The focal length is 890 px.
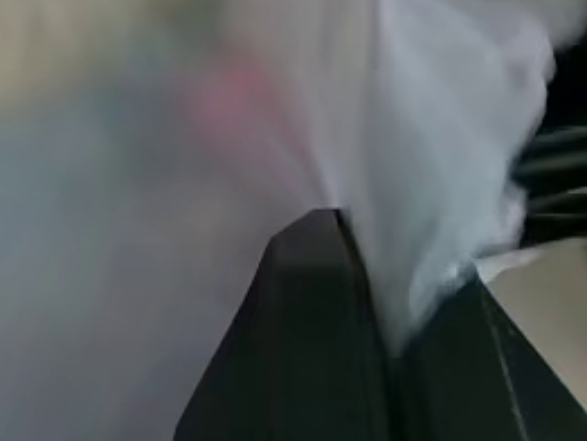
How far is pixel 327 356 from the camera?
0.067 m

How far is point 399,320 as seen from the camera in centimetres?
7.2

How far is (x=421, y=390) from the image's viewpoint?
0.066 m

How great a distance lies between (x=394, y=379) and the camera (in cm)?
6.8

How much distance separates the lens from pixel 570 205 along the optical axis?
0.444 feet

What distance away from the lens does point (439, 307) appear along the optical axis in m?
0.073

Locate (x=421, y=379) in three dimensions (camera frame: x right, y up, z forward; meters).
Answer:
(0.009, -0.012, 0.067)

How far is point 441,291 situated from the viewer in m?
0.074

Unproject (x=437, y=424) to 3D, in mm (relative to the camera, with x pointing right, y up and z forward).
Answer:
(10, -14, 63)

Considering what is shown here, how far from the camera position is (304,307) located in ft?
0.233

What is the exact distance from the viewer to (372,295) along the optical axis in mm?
74
